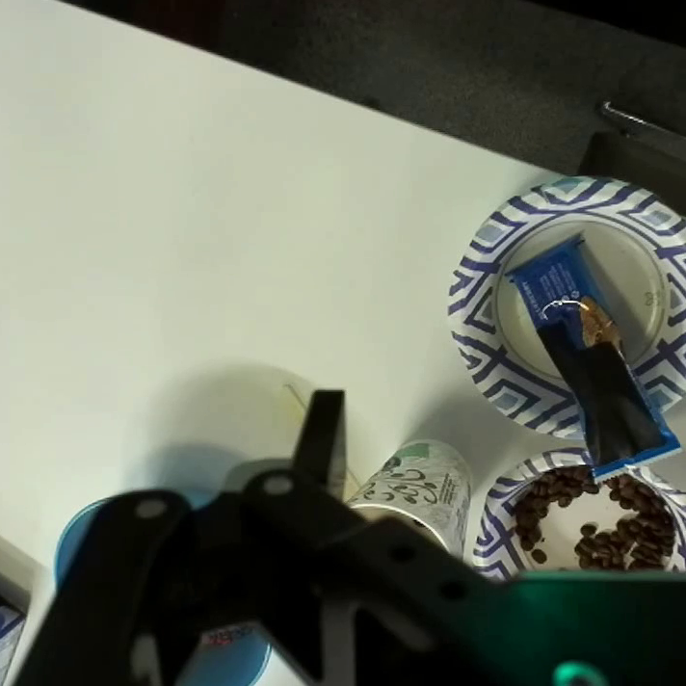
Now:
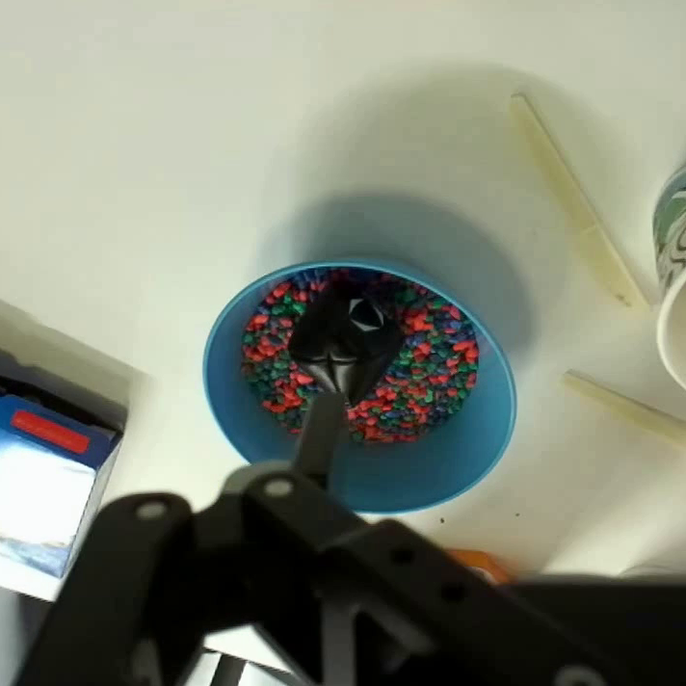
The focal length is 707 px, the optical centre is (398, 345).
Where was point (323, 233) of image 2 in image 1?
[166, 469]
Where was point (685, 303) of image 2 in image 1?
hidden
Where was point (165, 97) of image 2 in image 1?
[64, 370]
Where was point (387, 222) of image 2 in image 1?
[209, 465]
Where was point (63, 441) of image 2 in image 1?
out of view
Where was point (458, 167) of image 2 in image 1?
[252, 430]
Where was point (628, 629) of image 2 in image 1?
on the gripper
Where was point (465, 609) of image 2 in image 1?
on the gripper
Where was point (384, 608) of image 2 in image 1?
on the gripper
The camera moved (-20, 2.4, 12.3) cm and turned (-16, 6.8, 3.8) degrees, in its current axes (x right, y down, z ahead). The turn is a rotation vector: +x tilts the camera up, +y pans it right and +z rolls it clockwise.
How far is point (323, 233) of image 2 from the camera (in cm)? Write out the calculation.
In image 1: (166, 469)
Lens distortion: small
Without the rotation = (166, 469) rotated by (16, -6.8, -3.8) degrees = (75, 290)
Parallax in x = 75 - 323 = -248 px
Pixels from centre = 75 - 398 = -323 px
Depth = (focal length * move right - pixels from centre * move ahead) / parallax = (707 * (-20) - (-323) * 12.3) / (-248) = (-14140 - (-3972.9)) / (-248) = -10167.1 / (-248) = 41.0 cm
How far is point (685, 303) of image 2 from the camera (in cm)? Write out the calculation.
In image 1: hidden, so can't triangulate
Estimated depth ≈ 34.3 cm
